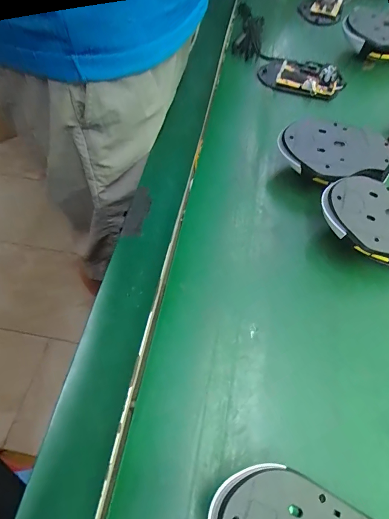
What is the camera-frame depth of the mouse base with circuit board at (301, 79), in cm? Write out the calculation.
Opposite edges: (257, 70), (346, 84)
Real span across the view ≈ 12.7 cm
Span in the image = √((346 - 257)² + (84 - 70)²) = 90 px
Focal length ≈ 350 px
Depth = focal length × real span / span in the image = 350 × 12.7 / 90 = 49.4 cm
